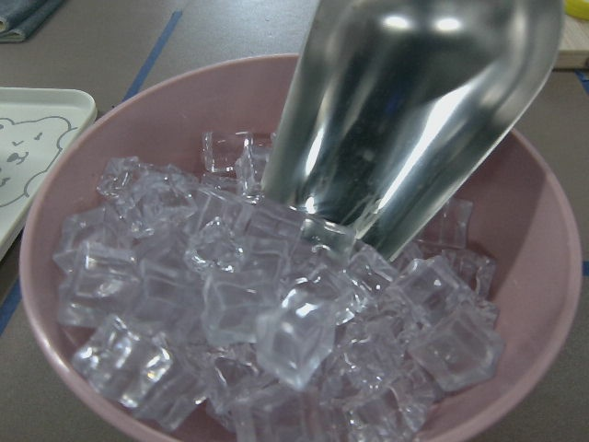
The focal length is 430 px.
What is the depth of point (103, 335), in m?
0.141
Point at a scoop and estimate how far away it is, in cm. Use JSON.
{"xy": [408, 87], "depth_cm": 15.2}
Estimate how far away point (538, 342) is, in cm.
13.7
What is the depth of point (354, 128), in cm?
16.1
